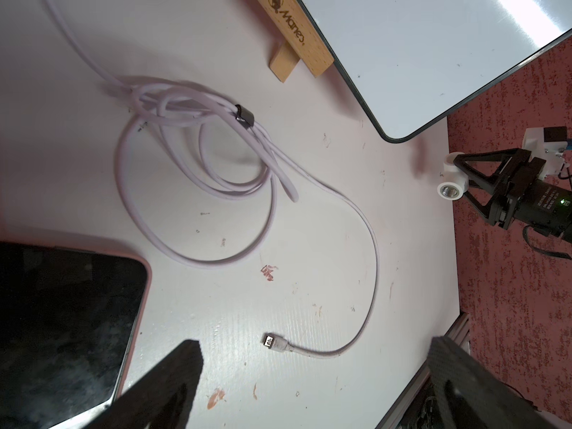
Question: Find: distance between gripper tips and the phone.
A) 603mm B) 279mm C) 60mm D) 129mm
Answer: D

